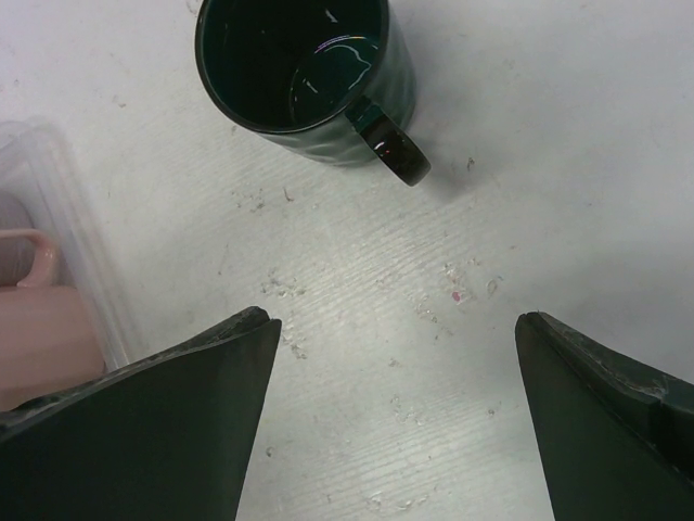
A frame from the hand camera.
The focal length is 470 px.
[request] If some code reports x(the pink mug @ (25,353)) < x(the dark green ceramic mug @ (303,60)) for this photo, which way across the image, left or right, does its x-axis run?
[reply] right
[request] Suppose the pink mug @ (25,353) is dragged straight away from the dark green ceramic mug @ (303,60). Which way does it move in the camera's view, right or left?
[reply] left
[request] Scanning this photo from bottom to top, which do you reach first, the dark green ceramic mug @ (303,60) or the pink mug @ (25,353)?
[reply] the pink mug
